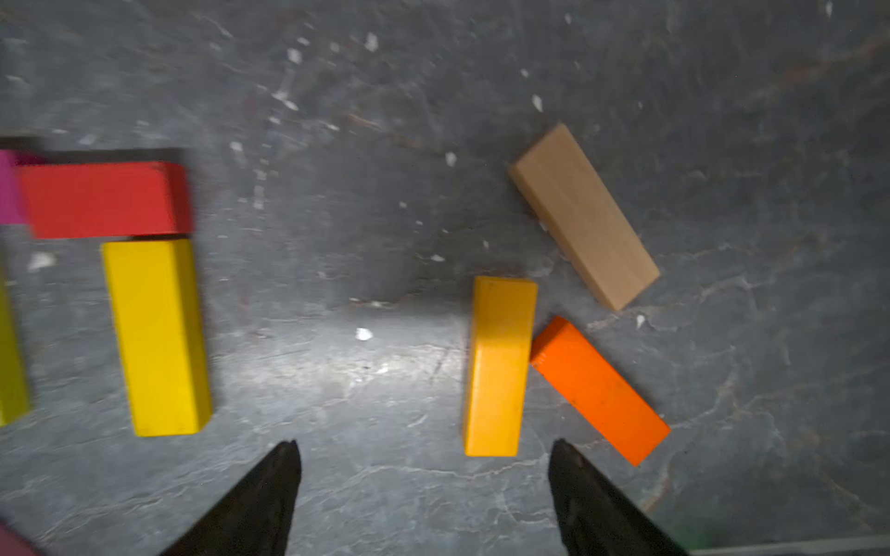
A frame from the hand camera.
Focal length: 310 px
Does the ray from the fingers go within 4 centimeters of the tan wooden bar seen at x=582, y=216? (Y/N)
N
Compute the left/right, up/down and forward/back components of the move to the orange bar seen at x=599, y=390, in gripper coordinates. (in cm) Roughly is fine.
9 centimeters to the right / 4 centimeters down / 7 centimeters forward
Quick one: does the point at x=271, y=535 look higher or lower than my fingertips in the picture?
lower
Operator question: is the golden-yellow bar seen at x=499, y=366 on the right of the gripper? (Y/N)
Y
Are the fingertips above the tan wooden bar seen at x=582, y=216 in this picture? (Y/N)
N
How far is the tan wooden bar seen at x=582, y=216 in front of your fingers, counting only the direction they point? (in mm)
89 millimeters
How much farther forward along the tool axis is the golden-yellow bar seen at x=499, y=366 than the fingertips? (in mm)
65 millimeters
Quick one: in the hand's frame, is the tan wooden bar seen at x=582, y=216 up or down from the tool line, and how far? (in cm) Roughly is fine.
4 centimeters up
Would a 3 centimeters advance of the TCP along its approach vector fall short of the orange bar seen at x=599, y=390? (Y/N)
Y
